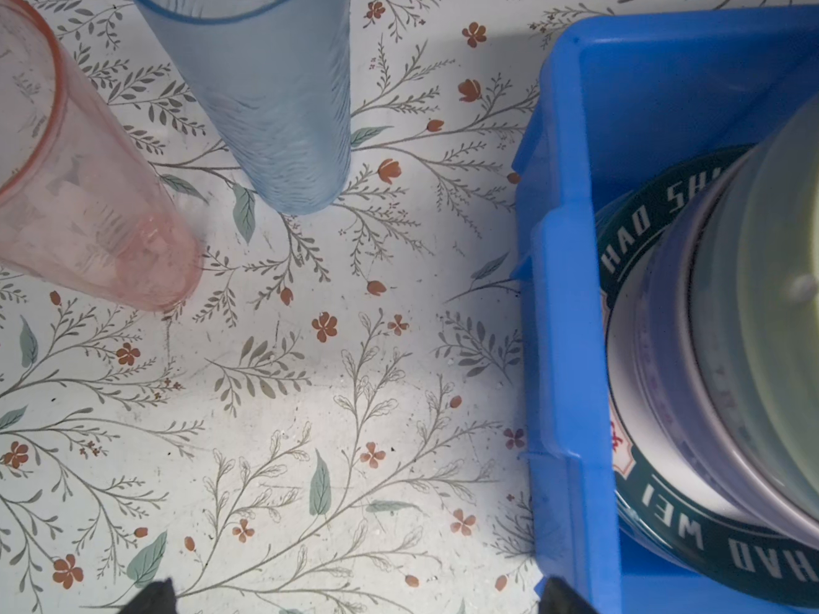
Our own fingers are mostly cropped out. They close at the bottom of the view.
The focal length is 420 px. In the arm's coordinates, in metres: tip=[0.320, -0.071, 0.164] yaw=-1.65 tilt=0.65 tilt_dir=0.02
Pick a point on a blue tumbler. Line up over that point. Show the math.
Blue tumbler: pixel (258, 51)
Going straight down, the gripper lands at: (368, 510)
Gap right in the image ≈ -0.032 m
Gap up in the image ≈ 0.160 m
Image right, in the arm's axes = (cos(yaw), sin(yaw)) = (cos(-1.65), sin(-1.65)) = (-0.079, -0.997)
Image up, in the arm's axes = (-sin(yaw), cos(yaw)) = (0.997, -0.079)
Move = gap right * image right + gap up * image up = -0.032 * (-0.079, -0.997) + 0.160 * (0.997, -0.079) = (0.162, 0.019) m
Target = tip + move = (0.320, -0.071) + (0.162, 0.019) = (0.482, -0.052) m
Length of the move = sqrt(0.162^2 + 0.019^2) = 0.163 m
Lined up before the move (within 0.02 m)? 0.163 >= 0.02, so no
